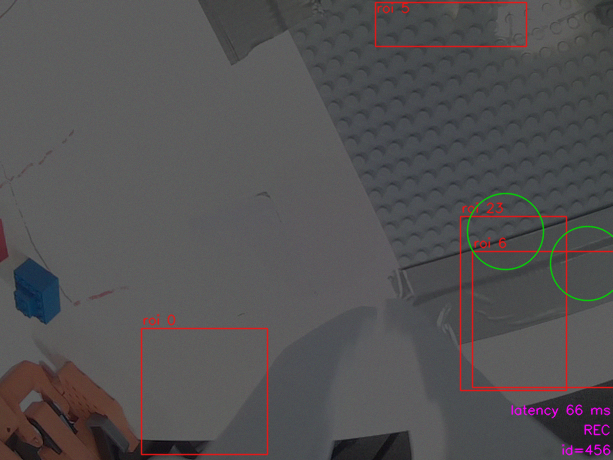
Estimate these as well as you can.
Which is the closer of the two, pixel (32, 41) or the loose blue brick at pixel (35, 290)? Pixel (32, 41).
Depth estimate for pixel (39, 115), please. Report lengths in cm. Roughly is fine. 26 cm.
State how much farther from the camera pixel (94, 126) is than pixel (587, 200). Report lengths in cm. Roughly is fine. 5 cm.
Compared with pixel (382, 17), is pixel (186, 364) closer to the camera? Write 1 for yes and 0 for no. 0
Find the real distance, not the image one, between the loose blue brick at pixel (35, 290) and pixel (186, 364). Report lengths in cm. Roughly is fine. 12 cm.
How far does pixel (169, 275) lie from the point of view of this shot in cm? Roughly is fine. 27 cm.
